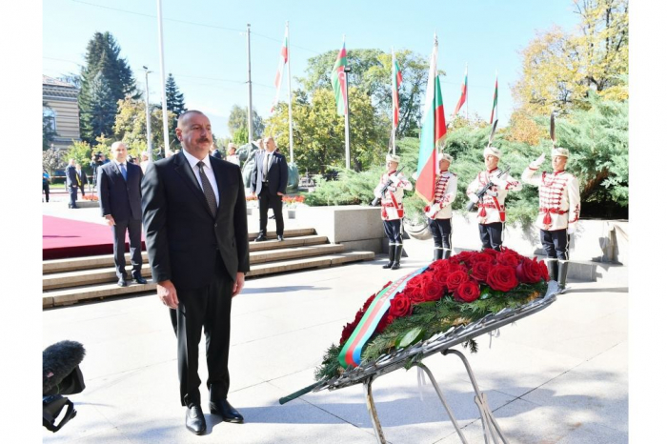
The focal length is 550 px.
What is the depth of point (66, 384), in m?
1.710
